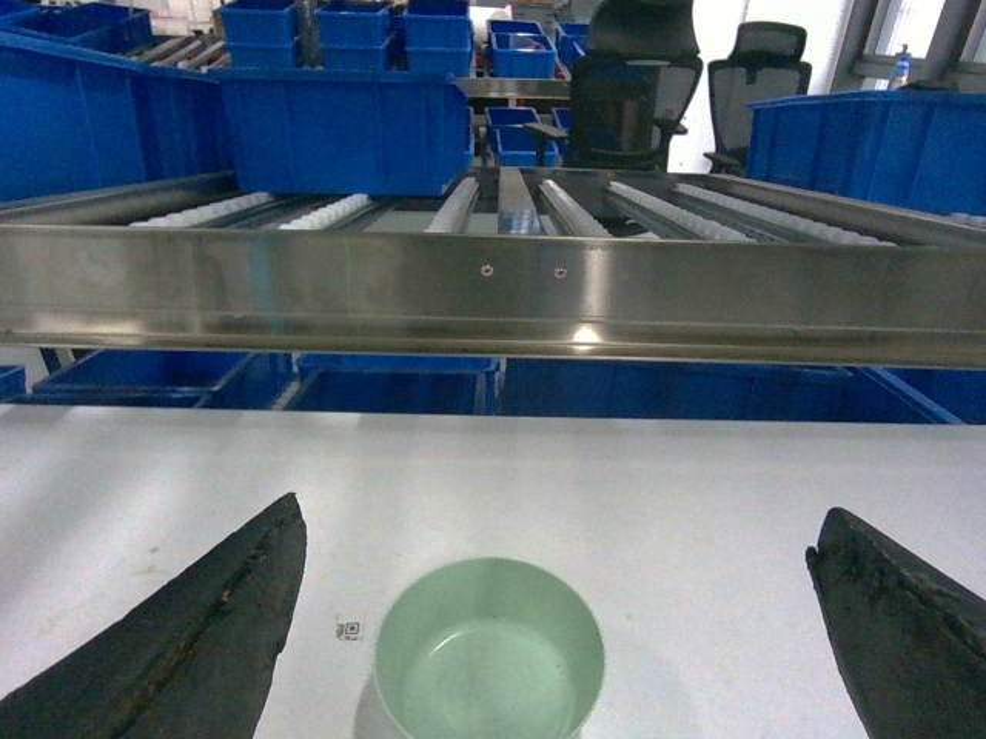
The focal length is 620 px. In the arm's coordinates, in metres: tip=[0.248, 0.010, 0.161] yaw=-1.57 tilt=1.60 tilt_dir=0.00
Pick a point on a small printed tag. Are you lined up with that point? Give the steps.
Small printed tag: pixel (350, 628)
Going straight down, the gripper lands: below the picture
Error right in the picture ≈ -0.101 m
Error up in the picture ≈ 0.178 m
Picture right, in the arm's axes = (cos(yaw), sin(yaw)) = (cos(-1.57), sin(-1.57)) = (0.001, -1.000)
Picture up, in the arm's axes = (-sin(yaw), cos(yaw)) = (1.000, 0.001)
Move = error right · picture right + error up · picture up = -0.101 · (0.001, -1.000) + 0.178 · (1.000, 0.001) = (0.178, 0.101) m
Goal = tip + move = (0.248, 0.010) + (0.178, 0.101) = (0.426, 0.111) m
Distance to move = √(0.178² + 0.101²) = 0.205 m
Lined up (within 0.02 m)? 0.205 ≥ 0.02, so no
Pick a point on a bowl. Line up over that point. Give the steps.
Bowl: pixel (489, 652)
Going straight down, the gripper lands: below the picture
Error right in the picture ≈ -0.016 m
Error up in the picture ≈ 0.165 m
Picture right, in the arm's axes = (cos(yaw), sin(yaw)) = (cos(-1.57), sin(-1.57)) = (0.001, -1.000)
Picture up, in the arm's axes = (-sin(yaw), cos(yaw)) = (1.000, 0.001)
Move = error right · picture right + error up · picture up = -0.016 · (0.001, -1.000) + 0.165 · (1.000, 0.001) = (0.165, 0.016) m
Goal = tip + move = (0.248, 0.010) + (0.165, 0.016) = (0.413, 0.026) m
Distance to move = √(0.165² + 0.016²) = 0.166 m
Lined up to begin with (within 0.02 m)? 0.166 ≥ 0.02, so no
